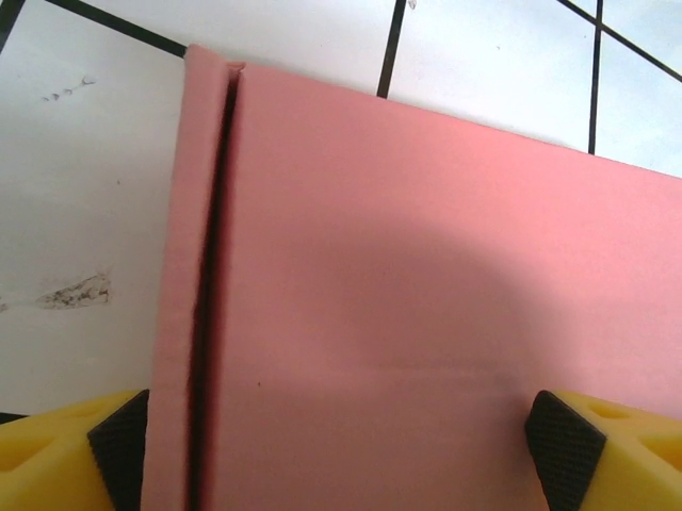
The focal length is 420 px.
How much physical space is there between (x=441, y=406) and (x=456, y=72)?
0.404 feet

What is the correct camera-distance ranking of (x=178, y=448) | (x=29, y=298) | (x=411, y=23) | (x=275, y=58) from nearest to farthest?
(x=178, y=448) → (x=29, y=298) → (x=275, y=58) → (x=411, y=23)

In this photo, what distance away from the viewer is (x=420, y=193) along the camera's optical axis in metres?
0.089

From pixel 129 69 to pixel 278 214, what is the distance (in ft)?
0.221

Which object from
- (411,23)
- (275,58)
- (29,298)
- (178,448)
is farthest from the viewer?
(411,23)

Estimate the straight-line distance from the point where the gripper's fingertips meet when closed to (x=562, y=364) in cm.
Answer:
5.1

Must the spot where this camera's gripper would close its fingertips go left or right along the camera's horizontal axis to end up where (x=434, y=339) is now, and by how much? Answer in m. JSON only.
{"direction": "right", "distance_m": 0.018}

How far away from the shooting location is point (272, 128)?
82 millimetres

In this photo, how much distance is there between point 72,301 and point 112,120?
4.6cm

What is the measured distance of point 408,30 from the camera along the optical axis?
0.490 ft

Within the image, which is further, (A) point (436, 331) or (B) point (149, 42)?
(B) point (149, 42)

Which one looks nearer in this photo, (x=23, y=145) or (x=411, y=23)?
(x=23, y=145)

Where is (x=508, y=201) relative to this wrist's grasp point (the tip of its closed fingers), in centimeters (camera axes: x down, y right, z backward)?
(-4.7, 3.8, -0.3)

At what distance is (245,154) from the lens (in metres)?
0.080

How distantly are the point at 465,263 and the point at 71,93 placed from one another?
0.104 meters

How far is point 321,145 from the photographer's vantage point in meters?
0.083

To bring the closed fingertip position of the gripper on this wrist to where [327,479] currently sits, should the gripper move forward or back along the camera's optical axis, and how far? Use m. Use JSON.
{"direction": "back", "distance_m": 0.018}

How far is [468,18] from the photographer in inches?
6.38

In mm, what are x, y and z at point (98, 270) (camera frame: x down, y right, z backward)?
(3, -58, -101)

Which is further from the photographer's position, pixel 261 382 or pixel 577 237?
pixel 577 237

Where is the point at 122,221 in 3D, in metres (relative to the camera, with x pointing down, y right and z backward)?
(-0.009, -0.054, -0.104)

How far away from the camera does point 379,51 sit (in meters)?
0.143

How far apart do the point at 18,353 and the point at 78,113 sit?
0.059m

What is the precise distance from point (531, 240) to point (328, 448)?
0.210 feet

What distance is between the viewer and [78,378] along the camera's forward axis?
0.096 metres

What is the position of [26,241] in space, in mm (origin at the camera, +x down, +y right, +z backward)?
(-4, -72, -96)

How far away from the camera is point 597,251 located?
105 millimetres
